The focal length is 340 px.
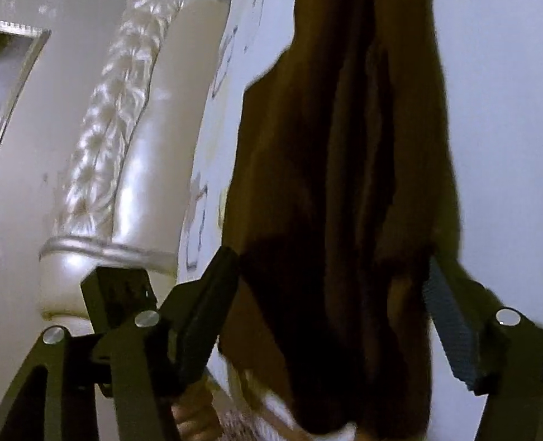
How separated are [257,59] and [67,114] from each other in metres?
1.31

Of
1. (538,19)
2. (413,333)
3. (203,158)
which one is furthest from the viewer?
(203,158)

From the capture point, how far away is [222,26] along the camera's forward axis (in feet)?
4.27

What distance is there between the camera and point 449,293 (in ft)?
0.28

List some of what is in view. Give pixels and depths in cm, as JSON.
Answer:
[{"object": "headboard", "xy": [127, 115], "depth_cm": 123.2}]

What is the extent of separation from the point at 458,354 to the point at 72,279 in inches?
50.13

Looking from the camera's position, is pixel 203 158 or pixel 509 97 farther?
pixel 203 158

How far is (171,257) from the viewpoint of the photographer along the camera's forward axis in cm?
113.0

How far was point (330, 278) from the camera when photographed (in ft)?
0.41

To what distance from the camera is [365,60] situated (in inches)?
5.13

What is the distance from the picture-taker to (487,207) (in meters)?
0.09

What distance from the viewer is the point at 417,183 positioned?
107 mm

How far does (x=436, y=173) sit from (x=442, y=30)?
6.5cm

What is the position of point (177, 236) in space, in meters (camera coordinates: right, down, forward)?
(-0.320, 0.060, 1.144)

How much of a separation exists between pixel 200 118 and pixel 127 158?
31.6cm

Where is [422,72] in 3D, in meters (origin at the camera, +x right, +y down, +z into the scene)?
(0.058, -0.057, 0.116)

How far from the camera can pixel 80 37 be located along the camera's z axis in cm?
141.9
